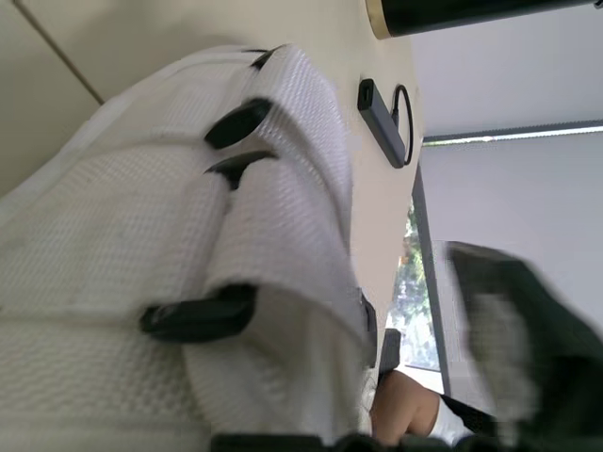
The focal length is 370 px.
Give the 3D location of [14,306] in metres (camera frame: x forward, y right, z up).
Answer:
(0.059, -0.046, -0.012)

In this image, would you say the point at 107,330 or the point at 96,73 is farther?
the point at 96,73

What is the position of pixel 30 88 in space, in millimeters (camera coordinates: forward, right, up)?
(80, -59, 31)

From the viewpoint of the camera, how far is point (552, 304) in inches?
2.68

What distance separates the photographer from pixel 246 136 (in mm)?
73

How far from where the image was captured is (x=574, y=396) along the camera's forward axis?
0.063 metres

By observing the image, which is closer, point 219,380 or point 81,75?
point 219,380

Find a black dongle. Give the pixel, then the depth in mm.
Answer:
(382, 121), 347 mm

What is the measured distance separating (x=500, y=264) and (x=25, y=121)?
0.107m

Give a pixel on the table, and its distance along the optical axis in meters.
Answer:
(189,28), 0.126 meters

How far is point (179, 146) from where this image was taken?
76mm

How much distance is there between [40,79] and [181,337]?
69 millimetres

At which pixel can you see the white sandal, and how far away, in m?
(114, 245), 0.061 m

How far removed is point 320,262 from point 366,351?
0.063 feet

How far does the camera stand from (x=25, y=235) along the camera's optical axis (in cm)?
6.4

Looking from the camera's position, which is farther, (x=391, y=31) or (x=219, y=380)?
(x=391, y=31)

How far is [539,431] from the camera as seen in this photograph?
0.066 meters

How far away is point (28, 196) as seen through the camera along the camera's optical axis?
7.7 centimetres

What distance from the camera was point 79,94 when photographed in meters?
0.090
